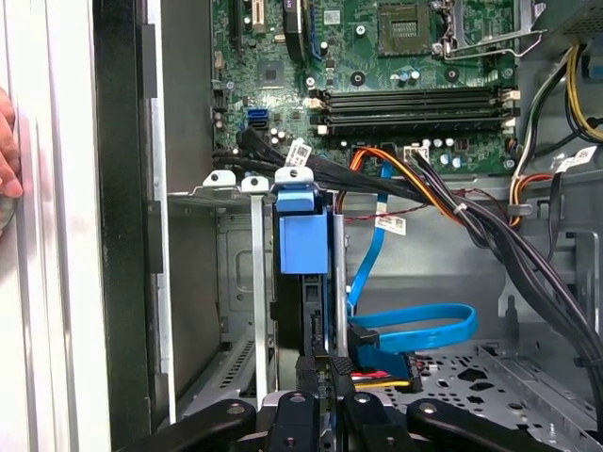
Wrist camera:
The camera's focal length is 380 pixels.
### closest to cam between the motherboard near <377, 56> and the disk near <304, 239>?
the disk

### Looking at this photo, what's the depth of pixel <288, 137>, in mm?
307 mm

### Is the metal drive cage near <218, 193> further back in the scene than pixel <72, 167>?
no

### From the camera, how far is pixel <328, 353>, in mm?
174 mm

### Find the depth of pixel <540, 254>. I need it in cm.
22.4 cm

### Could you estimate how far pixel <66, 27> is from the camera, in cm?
33.9 cm

